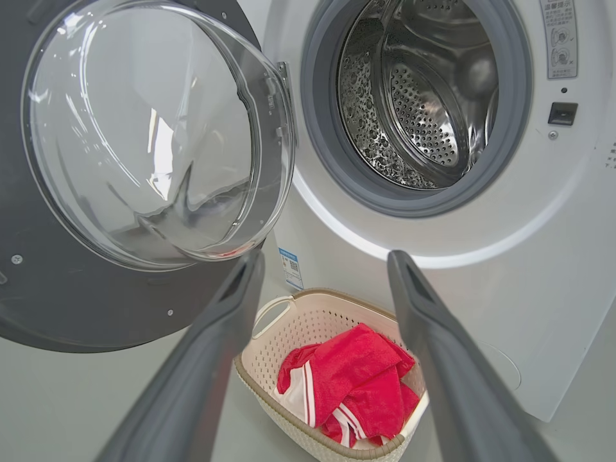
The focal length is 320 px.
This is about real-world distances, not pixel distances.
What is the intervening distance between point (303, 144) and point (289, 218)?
17.3 centimetres

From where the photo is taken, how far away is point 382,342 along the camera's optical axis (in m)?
0.50

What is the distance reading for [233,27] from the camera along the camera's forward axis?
39.7cm

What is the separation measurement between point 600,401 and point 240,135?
0.70 meters

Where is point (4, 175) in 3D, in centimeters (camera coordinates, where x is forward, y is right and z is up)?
(23.2, -22.7, 4.2)

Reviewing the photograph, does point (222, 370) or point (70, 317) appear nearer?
point (222, 370)

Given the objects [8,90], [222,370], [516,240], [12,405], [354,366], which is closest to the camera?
[222,370]

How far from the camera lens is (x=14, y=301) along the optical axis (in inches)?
9.38

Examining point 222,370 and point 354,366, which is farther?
point 354,366

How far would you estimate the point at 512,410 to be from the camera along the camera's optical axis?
0.191 ft

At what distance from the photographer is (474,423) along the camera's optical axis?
0.188 feet

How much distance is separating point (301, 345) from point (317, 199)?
0.29 m

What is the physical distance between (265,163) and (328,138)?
17.0 centimetres

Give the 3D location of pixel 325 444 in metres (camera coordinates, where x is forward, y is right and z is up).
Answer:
(0.371, 0.021, -0.268)

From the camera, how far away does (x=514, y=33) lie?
1.009 feet

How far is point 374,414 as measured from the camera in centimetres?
45.6

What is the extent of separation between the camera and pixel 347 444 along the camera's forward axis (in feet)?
1.47

